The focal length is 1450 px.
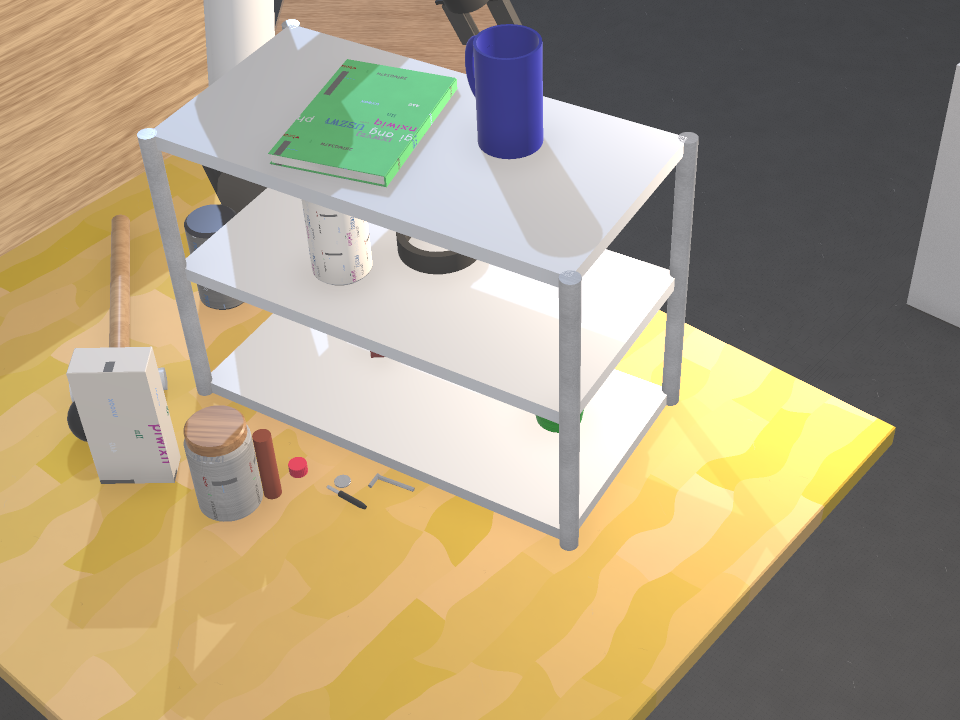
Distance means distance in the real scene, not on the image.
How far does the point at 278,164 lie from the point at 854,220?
6.020ft

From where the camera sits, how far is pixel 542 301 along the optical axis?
1531 millimetres

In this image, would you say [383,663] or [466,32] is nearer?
[383,663]

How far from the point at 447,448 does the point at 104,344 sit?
477 mm

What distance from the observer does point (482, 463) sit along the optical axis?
1599mm

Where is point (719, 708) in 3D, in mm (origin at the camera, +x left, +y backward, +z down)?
(-353, -2141, 513)

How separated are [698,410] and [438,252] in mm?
360

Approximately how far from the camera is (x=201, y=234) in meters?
1.753

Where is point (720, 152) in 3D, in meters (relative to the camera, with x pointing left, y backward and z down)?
(-0.526, -3.183, -0.454)

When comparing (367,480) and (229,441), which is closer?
(229,441)

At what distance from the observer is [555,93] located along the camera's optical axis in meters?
3.383

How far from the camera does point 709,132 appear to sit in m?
3.242

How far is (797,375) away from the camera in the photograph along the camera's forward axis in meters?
2.656

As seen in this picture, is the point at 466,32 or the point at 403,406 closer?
the point at 403,406

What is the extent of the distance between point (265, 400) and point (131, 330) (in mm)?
239

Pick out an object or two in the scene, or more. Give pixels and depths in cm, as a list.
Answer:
- cap [298,467]: 161.1 cm
- jar [222,463]: 150.5 cm

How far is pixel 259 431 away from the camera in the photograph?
5.071 feet

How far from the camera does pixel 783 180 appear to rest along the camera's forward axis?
309.9cm
